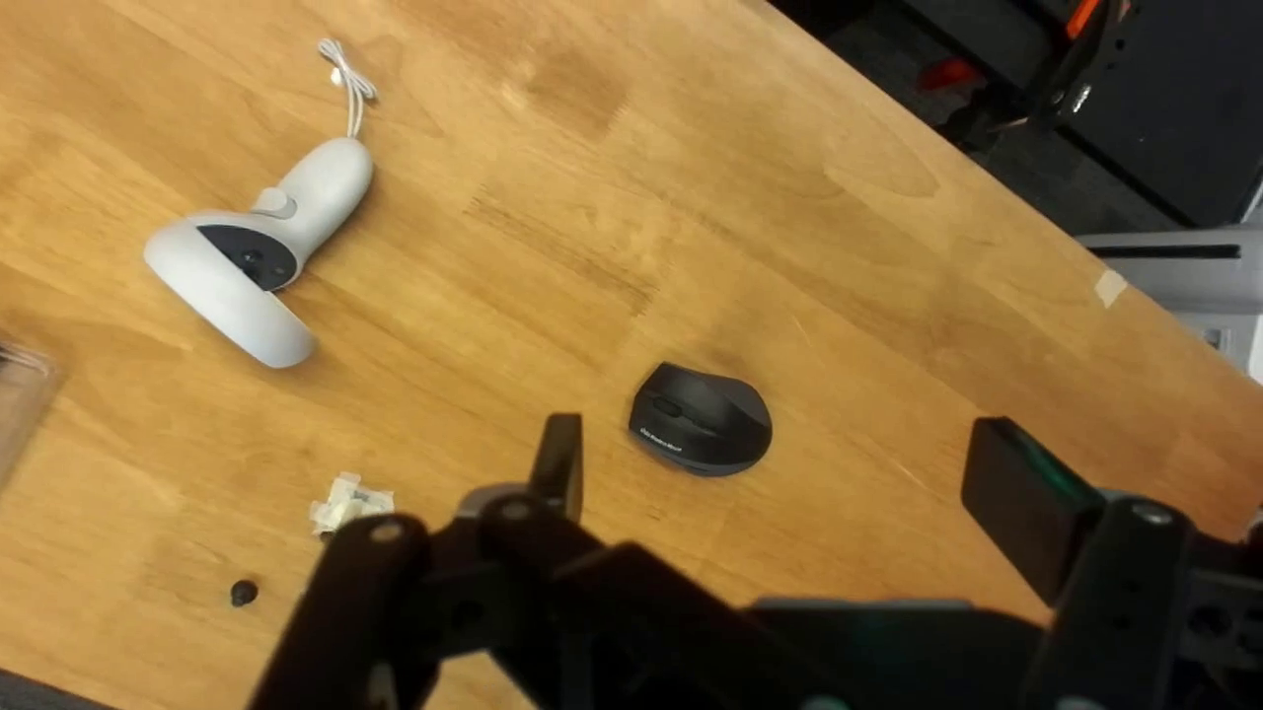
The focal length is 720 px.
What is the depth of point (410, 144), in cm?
44.9
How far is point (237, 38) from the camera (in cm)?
42.2
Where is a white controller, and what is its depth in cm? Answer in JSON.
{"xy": [262, 247], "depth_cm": 40.1}
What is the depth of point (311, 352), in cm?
41.0
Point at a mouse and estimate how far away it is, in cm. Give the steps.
Location: (702, 420)
Edge pixels: (631, 406), (771, 440)
Size in the image = √((771 - 631)² + (440 - 406)²) = 144 px
True size ≈ 10.0 cm
Distance from the camera = focal length × true size / size in the image = 720 × 10.0 / 144 = 50.0 cm
